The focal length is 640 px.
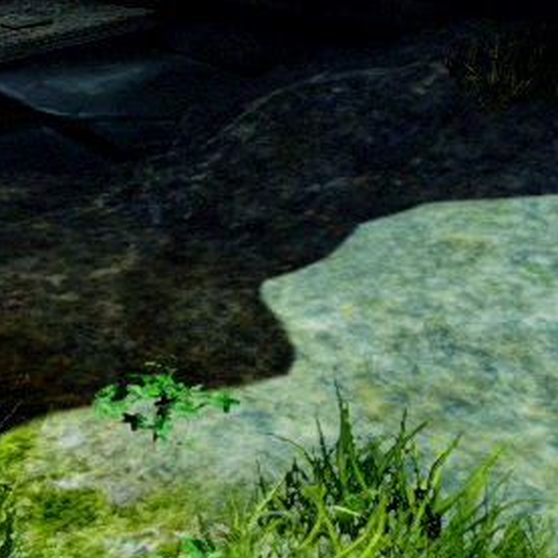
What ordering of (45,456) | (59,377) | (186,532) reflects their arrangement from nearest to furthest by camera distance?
1. (186,532)
2. (45,456)
3. (59,377)

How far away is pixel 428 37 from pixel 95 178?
3.82 meters

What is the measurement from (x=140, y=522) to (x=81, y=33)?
10.9 meters

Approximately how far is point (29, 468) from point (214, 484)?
0.69 metres

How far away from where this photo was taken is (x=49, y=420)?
2.57 metres

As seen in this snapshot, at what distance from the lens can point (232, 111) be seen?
7009mm

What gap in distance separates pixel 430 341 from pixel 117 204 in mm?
3179

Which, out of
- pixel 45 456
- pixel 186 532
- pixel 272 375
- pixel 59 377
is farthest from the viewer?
pixel 272 375

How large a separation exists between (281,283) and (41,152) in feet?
14.2

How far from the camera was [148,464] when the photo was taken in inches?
94.2

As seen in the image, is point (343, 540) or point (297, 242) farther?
point (297, 242)

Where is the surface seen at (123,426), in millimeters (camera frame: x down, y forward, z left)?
(620, 2610, 659)

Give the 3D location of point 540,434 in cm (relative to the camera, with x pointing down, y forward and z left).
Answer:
(67, 294, -108)

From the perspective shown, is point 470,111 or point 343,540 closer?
point 343,540

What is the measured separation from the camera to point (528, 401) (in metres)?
3.20

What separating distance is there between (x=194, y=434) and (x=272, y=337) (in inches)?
37.3

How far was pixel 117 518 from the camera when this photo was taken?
6.85 ft

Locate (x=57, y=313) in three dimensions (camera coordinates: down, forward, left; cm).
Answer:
(20, 355, 129)

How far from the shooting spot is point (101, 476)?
2.28 metres

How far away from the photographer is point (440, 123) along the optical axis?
5810mm

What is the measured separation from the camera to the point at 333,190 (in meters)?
5.33

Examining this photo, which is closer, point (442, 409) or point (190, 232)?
point (442, 409)

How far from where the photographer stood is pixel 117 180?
20.3 feet
